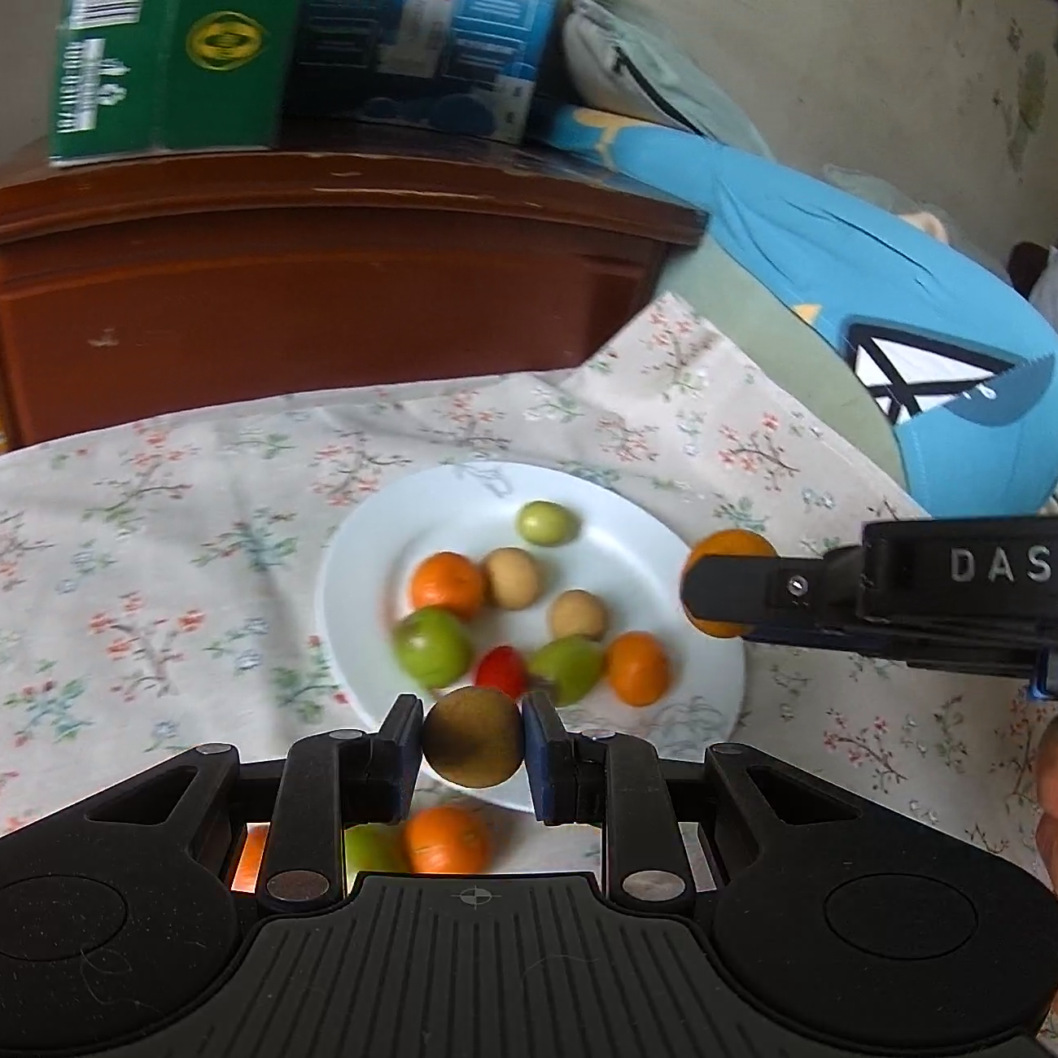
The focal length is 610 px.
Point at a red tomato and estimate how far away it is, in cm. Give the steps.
Position in the image: (500, 670)
Edges: (480, 660), (527, 679)
Span in the image = √((527 - 480)² + (679 - 660)²) = 51 px
Real span ≈ 2.0 cm
Distance from the camera = focal length · real span / span in the image = 610 · 2.0 / 51 = 23.9 cm
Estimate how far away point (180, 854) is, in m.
0.063
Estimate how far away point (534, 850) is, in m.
0.203
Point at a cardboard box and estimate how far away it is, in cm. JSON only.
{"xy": [120, 101], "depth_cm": 17.6}
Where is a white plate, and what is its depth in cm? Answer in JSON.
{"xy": [622, 556], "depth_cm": 32.3}
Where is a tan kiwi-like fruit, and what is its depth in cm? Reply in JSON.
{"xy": [474, 747], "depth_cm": 13.6}
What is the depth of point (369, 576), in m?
0.269
